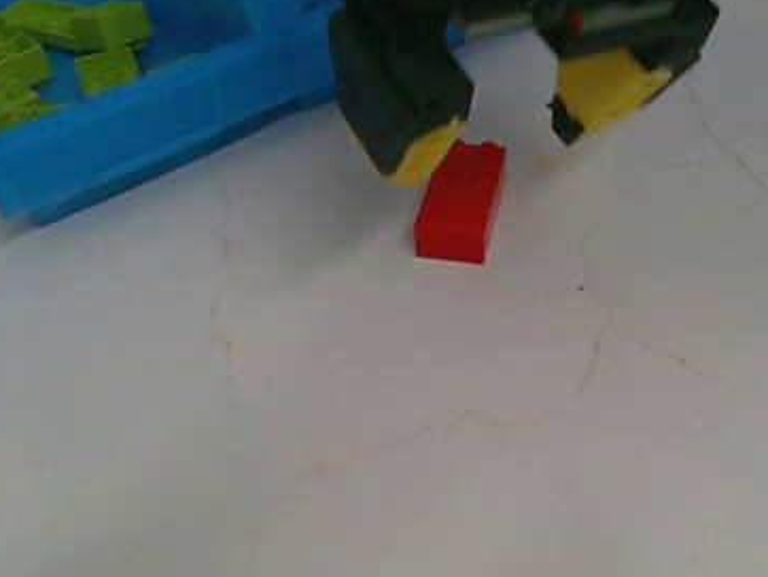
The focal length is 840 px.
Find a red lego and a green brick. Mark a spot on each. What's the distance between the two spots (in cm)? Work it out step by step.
Red lego: at (455, 221), depth ≈ 36.7 cm
Green brick: at (119, 22), depth ≈ 47.2 cm
Gap across the image ≈ 23.4 cm
Depth gap = 47.2 - 36.7 = 10.5 cm
Distance = √(gap across the image² + depth gap²) = √(23.4² + 10.5²) = 25.6 cm
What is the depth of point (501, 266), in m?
0.38
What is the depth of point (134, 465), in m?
0.31
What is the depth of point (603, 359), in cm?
33.9
